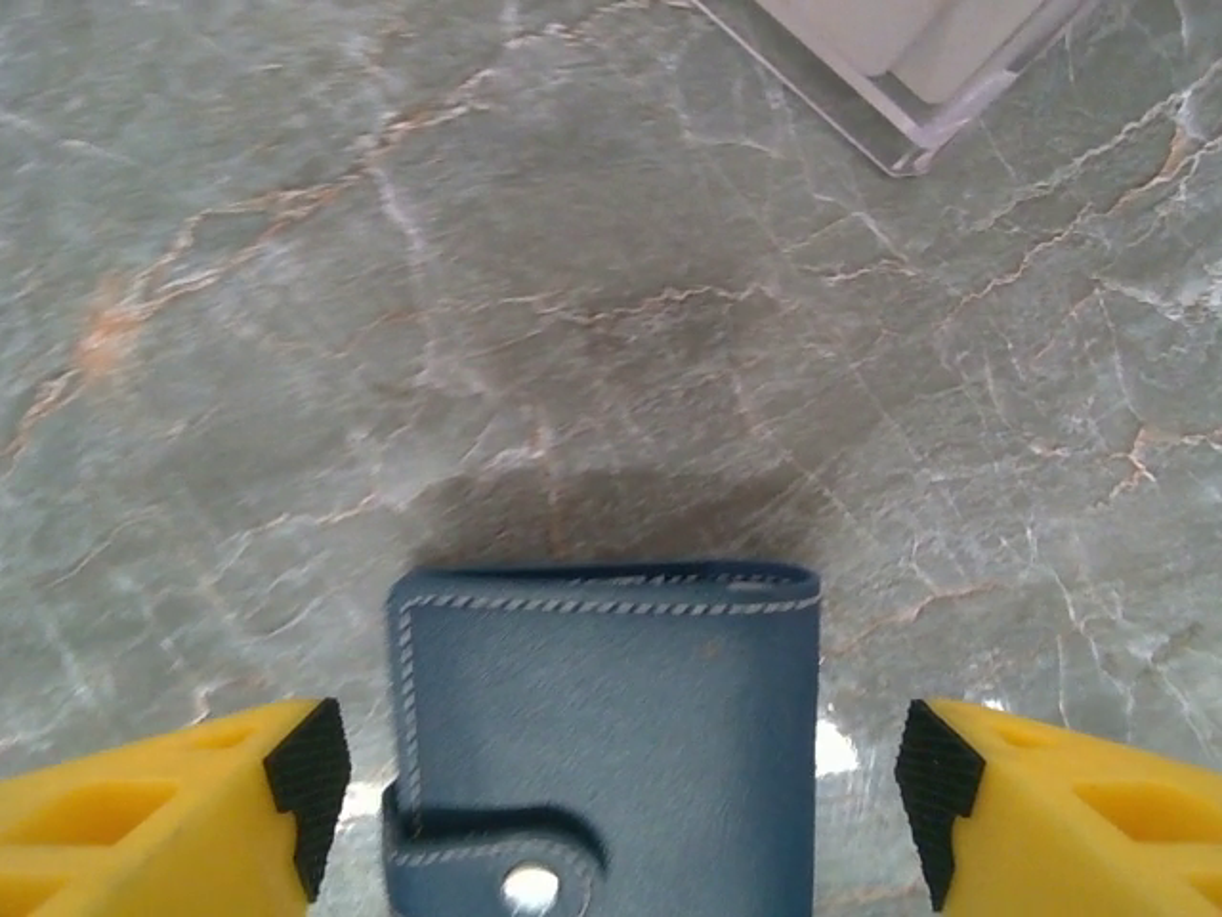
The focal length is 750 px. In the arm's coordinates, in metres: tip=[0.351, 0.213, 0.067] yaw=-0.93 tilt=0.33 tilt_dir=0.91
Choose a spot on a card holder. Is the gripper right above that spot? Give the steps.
Card holder: at (604, 707)
Spot straight below the gripper: (637, 642)
Offset right in the image: about -0.005 m
Offset up in the image: about -0.011 m
Image right, in the arm's axes = (cos(yaw), sin(yaw)) = (cos(-0.93), sin(-0.93)) = (0.598, -0.802)
Image up, in the arm's axes = (-sin(yaw), cos(yaw)) = (0.802, 0.598)
Move = offset right * image right + offset up * image up = -0.005 * (0.598, -0.802) + (-0.011) * (0.802, 0.598) = (-0.012, -0.003) m
Target = tip + move = (0.351, 0.213) + (-0.012, -0.003) = (0.339, 0.210) m
Length of the move = sqrt((-0.012)^2 + (-0.003)^2) = 0.012 m
Lined up (within 0.02 m)? 0.012 < 0.02, so yes
